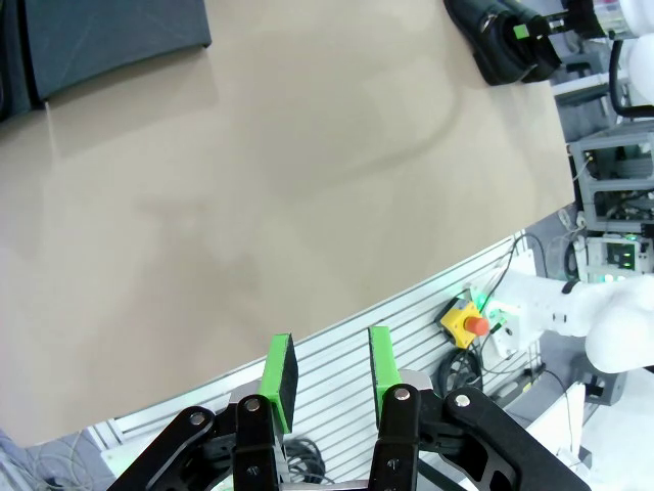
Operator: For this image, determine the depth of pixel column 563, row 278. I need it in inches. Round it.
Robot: About 83in from the camera.
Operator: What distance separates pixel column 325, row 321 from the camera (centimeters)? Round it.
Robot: Somewhere near 52cm.
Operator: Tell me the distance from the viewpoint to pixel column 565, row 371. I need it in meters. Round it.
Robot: About 2.17m from the camera.
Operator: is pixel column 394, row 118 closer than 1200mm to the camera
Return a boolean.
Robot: true
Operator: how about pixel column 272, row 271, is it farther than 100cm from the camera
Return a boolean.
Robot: false
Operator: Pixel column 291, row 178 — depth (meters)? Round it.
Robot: Around 0.48m.
